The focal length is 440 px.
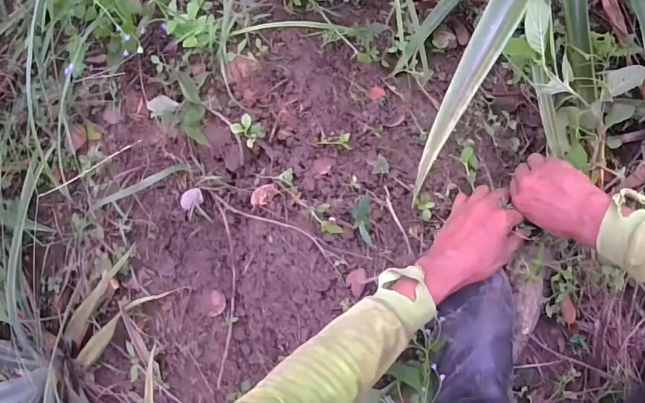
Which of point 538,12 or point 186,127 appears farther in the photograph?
point 186,127

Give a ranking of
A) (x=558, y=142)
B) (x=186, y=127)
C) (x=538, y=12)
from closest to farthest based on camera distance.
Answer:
(x=538, y=12) < (x=558, y=142) < (x=186, y=127)

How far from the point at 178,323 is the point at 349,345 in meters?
0.313

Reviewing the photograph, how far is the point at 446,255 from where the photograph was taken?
458 mm

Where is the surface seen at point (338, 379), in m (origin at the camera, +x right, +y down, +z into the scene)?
(0.008, 0.165, 0.387)

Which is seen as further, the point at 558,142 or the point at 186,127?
the point at 186,127

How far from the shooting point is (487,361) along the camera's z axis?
0.474 meters

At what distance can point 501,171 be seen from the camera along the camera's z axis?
0.579 meters

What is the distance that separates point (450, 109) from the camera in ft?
1.049

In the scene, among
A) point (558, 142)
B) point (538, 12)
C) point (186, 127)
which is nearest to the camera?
point (538, 12)

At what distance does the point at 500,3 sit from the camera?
0.314 metres

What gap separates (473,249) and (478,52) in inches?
8.77

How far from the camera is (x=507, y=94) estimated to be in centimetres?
59.3

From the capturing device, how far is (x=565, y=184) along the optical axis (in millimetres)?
430

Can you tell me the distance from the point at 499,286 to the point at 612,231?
0.166 meters

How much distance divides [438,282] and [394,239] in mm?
115

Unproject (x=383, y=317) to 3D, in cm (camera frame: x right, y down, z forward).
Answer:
(5.7, 11.4, 42.1)

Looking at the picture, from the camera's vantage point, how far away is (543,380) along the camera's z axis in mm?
553

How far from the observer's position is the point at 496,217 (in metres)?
0.458

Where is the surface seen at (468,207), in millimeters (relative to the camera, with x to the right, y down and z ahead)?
(172, 7, 499)

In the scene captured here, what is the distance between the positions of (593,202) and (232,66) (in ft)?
1.562

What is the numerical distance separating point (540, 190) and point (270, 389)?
0.360 m
